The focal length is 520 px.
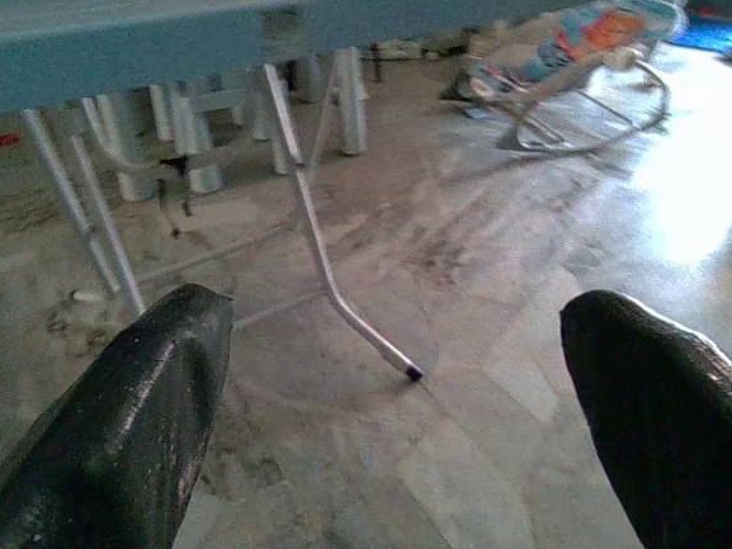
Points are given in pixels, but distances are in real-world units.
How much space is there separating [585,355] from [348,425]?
91.0 cm

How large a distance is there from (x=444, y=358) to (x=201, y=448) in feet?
3.324

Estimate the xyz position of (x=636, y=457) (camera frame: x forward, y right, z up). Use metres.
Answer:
(0.077, 0.041, -0.028)

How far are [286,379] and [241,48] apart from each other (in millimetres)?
767

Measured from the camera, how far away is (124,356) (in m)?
0.068

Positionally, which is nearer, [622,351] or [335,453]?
[622,351]

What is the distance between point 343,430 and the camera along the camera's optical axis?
95.1 centimetres

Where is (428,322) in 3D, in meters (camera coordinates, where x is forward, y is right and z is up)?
(1.138, 0.138, -0.108)

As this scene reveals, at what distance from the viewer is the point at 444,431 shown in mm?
947

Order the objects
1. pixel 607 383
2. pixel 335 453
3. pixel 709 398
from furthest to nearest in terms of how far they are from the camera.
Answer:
pixel 335 453
pixel 607 383
pixel 709 398

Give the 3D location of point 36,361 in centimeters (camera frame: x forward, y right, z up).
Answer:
(106.2, -69.8, -18.5)

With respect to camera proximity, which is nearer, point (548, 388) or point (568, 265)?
point (548, 388)

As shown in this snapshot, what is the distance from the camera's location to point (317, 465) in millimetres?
905

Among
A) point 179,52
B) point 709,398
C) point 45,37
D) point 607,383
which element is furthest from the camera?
point 179,52

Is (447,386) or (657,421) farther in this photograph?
(447,386)

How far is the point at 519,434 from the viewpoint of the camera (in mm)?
944

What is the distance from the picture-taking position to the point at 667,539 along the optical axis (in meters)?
0.071

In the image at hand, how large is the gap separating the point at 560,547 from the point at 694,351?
0.892 meters

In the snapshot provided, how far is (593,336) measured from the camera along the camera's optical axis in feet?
0.296

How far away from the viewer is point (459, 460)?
2.984ft

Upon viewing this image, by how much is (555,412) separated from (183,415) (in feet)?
3.309

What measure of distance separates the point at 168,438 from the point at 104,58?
33.8cm

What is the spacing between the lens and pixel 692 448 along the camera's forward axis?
0.219ft
